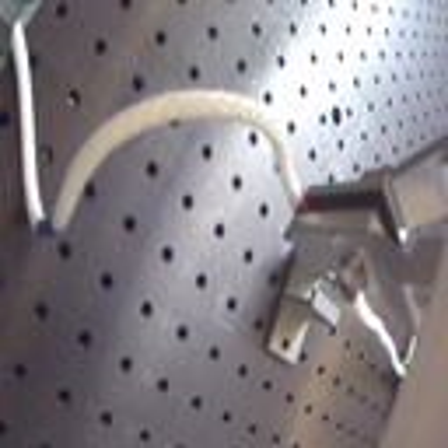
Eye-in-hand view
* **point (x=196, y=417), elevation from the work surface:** 0 inches
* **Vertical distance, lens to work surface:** 7 inches
